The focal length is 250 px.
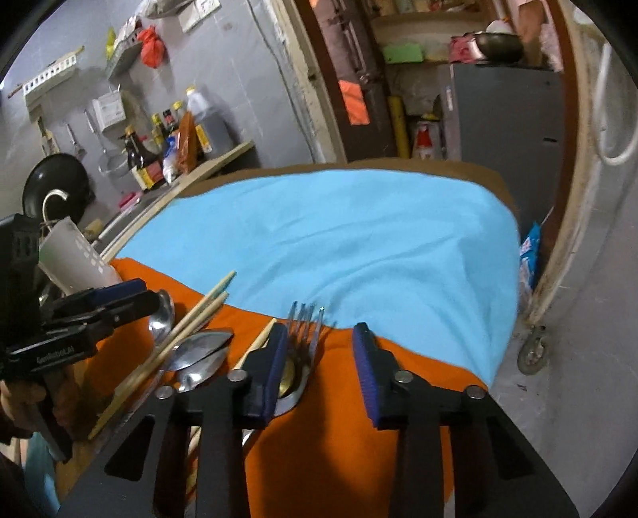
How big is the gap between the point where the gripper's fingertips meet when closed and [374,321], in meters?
0.031

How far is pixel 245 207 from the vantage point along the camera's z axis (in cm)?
24.5

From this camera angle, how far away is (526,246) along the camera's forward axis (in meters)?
0.696

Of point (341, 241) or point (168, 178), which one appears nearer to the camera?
point (341, 241)

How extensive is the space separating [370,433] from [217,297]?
14.5cm

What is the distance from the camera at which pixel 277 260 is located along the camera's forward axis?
0.183m

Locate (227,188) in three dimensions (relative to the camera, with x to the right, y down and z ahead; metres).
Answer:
(-0.115, -0.100, 0.290)

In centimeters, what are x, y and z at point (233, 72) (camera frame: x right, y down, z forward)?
(-23.4, -54.9, 50.1)

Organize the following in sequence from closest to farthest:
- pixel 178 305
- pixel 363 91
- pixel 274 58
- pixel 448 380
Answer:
1. pixel 448 380
2. pixel 178 305
3. pixel 274 58
4. pixel 363 91

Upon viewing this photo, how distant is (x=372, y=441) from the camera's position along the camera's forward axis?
0.087 m

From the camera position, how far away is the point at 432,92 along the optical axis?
118.8cm

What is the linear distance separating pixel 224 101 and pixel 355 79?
830mm

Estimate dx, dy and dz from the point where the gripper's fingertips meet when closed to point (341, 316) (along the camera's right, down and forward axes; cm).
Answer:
(1.3, -0.7, 1.0)

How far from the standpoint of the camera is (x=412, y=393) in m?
0.068

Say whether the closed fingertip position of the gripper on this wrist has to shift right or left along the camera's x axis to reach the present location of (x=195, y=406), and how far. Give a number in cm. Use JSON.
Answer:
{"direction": "left", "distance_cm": 4.1}

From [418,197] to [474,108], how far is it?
2.544 ft

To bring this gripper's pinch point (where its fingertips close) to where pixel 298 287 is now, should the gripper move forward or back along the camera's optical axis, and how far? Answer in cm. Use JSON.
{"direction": "forward", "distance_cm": 3.3}

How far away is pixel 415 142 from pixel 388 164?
1411 mm

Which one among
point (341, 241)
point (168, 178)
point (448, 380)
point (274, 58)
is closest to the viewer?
point (448, 380)

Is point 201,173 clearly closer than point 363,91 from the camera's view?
Yes

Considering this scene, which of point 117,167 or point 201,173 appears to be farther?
point 117,167

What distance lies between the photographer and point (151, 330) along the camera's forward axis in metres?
0.171

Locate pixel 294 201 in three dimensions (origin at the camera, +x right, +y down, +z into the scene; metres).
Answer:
(-0.021, -0.059, 0.220)

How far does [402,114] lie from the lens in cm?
126.0

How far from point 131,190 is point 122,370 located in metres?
0.959

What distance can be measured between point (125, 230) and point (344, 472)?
643mm

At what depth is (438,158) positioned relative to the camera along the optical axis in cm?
126.8
